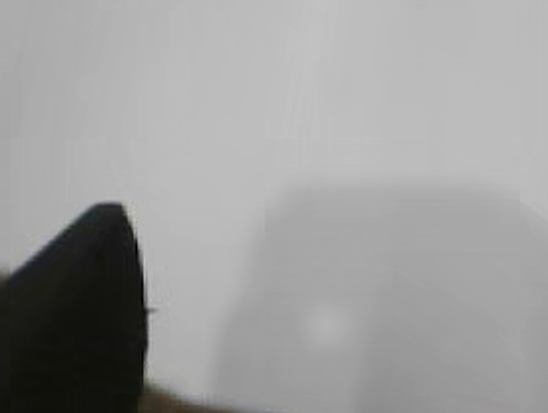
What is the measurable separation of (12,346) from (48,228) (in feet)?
0.669

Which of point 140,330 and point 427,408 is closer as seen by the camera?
point 140,330

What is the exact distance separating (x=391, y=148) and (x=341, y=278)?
40mm

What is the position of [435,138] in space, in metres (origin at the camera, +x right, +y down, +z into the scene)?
(0.046, -0.019, 0.280)

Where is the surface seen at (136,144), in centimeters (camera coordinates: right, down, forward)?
(-4.0, -1.8, 29.5)

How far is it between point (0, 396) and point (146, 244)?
20.1 cm

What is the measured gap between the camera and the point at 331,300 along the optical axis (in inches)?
10.74

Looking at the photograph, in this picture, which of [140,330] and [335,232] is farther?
[335,232]

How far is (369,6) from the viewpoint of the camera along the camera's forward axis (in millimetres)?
295

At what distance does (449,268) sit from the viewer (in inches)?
10.62

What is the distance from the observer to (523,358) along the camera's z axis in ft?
0.853

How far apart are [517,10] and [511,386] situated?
0.109 metres

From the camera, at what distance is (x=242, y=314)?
0.903 ft

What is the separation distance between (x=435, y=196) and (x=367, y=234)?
2.2 centimetres

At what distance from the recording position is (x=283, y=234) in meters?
0.280

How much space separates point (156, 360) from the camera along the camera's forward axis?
0.900 ft

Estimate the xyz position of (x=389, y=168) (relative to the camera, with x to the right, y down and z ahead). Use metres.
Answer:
(0.033, -0.011, 0.280)

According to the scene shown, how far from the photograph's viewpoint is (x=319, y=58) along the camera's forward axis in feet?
0.961

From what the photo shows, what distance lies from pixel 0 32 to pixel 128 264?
21.4 cm

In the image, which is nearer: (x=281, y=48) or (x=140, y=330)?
(x=140, y=330)

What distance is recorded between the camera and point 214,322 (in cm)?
27.6
